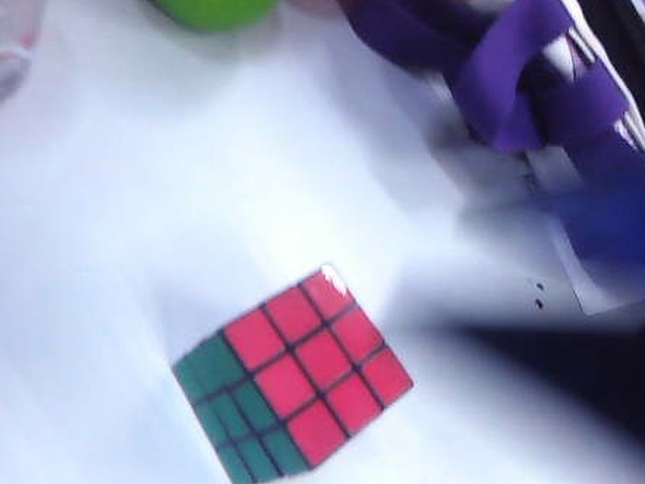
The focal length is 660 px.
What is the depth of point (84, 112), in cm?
29.3
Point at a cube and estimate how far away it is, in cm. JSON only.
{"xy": [293, 377], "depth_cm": 22.5}
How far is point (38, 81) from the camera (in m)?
0.288
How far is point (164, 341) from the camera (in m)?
0.271
